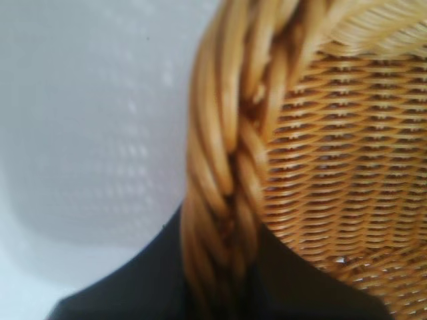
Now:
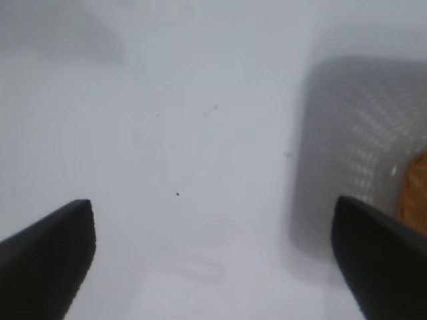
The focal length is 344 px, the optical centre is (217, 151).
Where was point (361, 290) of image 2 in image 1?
on the gripper
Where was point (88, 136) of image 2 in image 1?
out of view
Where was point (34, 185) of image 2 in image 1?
out of view
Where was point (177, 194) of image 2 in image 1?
out of view
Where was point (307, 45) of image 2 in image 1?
out of view
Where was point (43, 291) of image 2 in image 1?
on the gripper
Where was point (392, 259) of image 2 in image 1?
on the gripper
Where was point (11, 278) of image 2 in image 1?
on the gripper
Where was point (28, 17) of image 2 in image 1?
out of view
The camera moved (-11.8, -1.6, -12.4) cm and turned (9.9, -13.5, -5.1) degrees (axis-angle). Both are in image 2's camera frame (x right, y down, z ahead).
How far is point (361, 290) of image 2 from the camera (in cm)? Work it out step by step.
Same point in image 1: it moves with the camera, so can't triangulate
Depth by eye ≈ 10.6 cm
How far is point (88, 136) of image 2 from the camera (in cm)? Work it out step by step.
Same point in image 1: out of view, so can't triangulate
Depth by eye ≈ 26.2 cm
